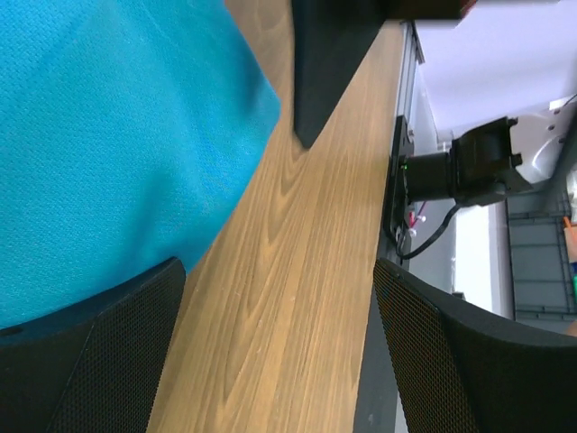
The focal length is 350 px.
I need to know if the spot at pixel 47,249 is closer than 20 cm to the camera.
Yes.
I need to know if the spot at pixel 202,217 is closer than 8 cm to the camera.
No.
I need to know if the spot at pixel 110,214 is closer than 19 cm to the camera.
Yes.
